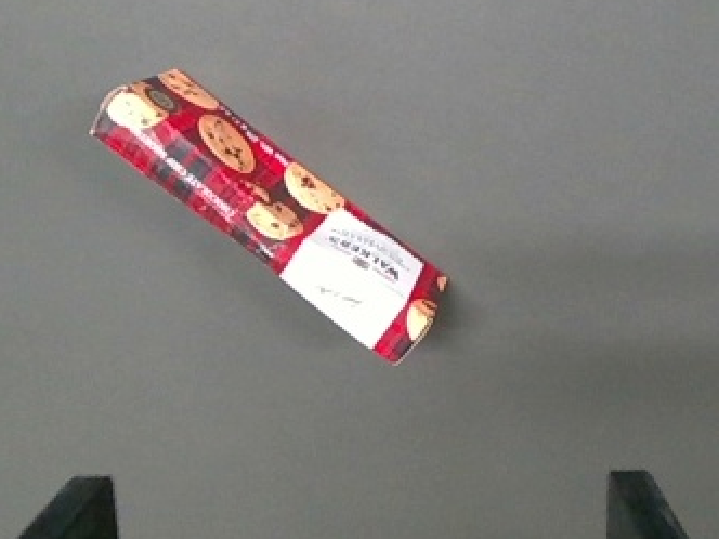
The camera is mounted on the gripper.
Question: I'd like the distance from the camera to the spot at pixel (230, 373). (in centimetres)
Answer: That's 60.9 centimetres.

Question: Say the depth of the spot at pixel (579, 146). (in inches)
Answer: It's about 21.5 inches away.

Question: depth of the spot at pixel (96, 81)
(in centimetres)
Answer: Roughly 55.5 centimetres from the viewpoint.

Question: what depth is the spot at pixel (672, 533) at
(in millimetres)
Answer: Maybe 117 millimetres.

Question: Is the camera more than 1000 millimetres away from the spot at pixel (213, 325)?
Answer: no

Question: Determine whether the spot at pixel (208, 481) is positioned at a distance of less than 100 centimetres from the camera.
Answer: yes

